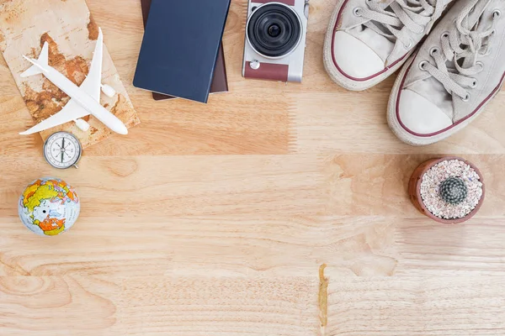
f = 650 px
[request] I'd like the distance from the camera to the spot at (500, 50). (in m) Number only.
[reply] 0.733
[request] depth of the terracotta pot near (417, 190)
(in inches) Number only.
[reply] 28.8
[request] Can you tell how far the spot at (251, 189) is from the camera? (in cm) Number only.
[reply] 77.2
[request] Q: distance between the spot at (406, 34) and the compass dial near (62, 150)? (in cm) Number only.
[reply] 41.8
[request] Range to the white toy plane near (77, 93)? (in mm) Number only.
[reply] 748
